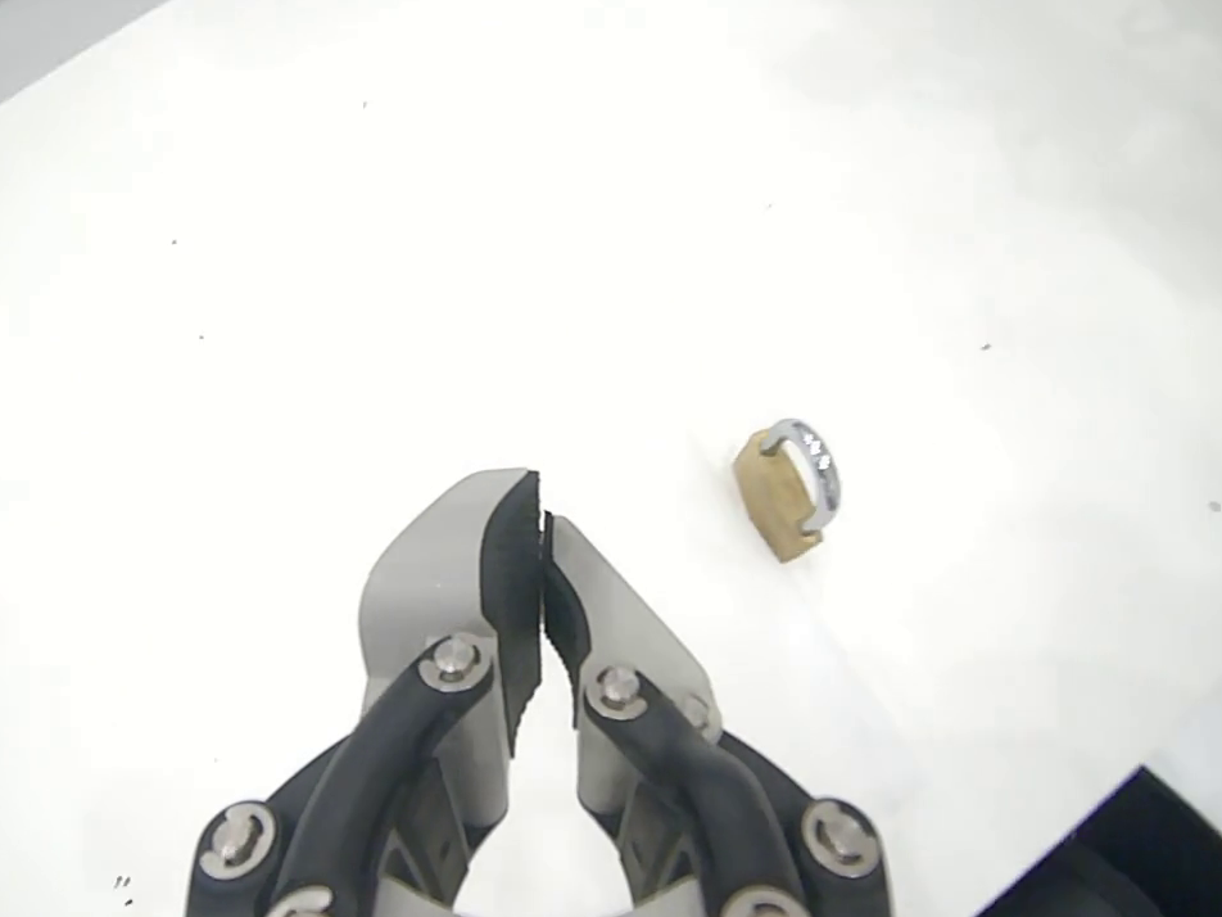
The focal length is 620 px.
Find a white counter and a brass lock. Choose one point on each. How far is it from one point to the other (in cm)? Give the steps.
White counter: at (428, 163), depth ≈ 29.2 cm
Brass lock: at (777, 504), depth ≈ 21.5 cm
Gap in the image plane ≈ 21.8 cm
Depth gap = 29.2 - 21.5 = 7.7 cm
Straight-line distance = √(gap in the image plane² + depth gap²) = √(21.8² + 7.7²) = 23.1 cm
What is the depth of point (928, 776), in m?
0.219
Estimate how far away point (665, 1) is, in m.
0.310
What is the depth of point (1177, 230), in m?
0.270
